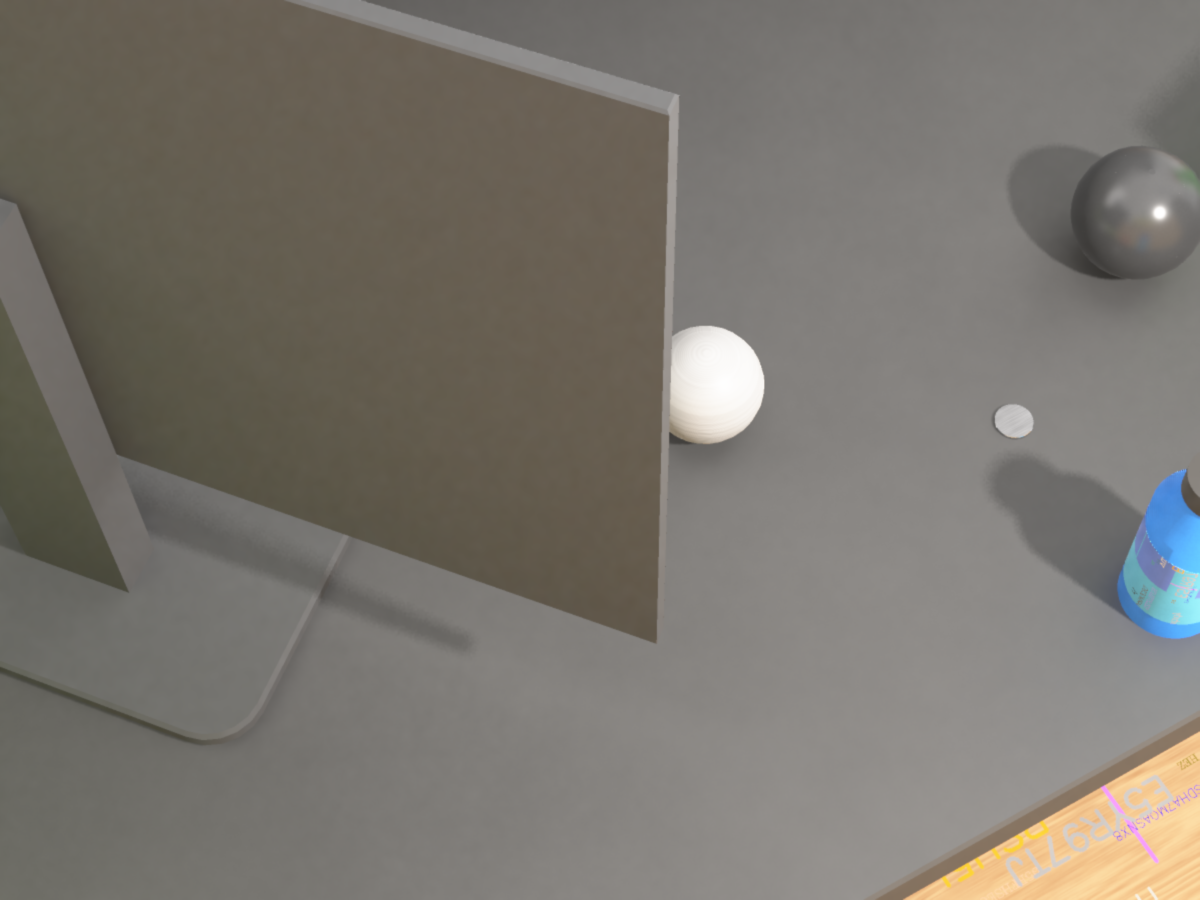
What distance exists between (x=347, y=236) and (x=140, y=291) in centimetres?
12.7

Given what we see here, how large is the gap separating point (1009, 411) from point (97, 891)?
0.486m

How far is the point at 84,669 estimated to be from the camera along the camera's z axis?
39.57 inches

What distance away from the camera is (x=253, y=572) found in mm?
1029

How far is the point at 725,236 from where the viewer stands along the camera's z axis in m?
1.137

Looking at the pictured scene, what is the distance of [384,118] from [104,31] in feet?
0.317

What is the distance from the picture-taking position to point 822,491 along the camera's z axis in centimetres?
105.9

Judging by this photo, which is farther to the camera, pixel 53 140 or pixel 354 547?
pixel 354 547

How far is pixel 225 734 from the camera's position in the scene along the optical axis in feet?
3.246

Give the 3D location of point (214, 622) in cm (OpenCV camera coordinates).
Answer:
(-17.9, 8.0, 101.6)

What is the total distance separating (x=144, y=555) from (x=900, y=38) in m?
0.500

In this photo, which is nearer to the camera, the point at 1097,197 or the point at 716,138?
the point at 1097,197

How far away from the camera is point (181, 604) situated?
1.021 metres

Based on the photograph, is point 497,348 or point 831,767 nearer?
point 497,348

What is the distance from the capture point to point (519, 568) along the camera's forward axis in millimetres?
904

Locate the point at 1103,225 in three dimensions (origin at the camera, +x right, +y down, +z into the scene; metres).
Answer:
(0.247, -0.110, 1.077)

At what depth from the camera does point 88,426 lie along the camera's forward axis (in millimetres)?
924

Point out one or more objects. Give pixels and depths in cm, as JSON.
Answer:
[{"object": "ball", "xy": [712, 385], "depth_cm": 102.9}]
